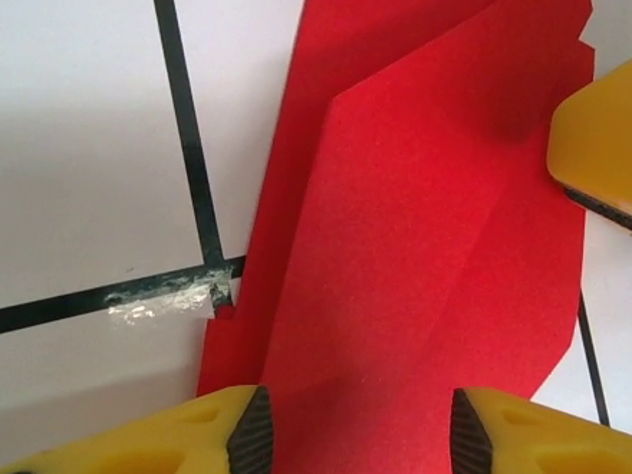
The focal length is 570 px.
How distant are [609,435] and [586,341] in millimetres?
93

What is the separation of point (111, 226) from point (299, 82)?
48 millimetres

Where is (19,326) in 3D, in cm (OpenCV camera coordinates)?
(-4.8, 1.4, 9.6)

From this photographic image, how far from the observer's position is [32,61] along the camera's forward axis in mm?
99

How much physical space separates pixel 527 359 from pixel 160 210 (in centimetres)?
9.7

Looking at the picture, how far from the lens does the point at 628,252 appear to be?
0.17 meters

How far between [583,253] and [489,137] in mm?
50

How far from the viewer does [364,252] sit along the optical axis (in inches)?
4.77

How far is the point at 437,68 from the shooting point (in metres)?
0.13

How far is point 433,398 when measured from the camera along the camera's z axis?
0.13 m

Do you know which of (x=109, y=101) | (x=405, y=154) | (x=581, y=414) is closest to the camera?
(x=109, y=101)

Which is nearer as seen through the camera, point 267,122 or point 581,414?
point 267,122

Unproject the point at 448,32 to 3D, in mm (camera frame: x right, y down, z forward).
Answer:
(32, -49, 133)

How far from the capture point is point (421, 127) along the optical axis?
0.13 metres

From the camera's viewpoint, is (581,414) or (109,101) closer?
(109,101)

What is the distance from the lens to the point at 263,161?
0.12 meters

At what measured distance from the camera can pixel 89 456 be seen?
72mm

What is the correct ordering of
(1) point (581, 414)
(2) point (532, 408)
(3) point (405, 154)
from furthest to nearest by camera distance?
(1) point (581, 414) → (3) point (405, 154) → (2) point (532, 408)

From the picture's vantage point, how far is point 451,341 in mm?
132

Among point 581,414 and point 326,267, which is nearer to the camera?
point 326,267

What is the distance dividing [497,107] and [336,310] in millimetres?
67

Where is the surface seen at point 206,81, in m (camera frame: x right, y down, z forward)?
(-0.022, -0.031, 0.112)
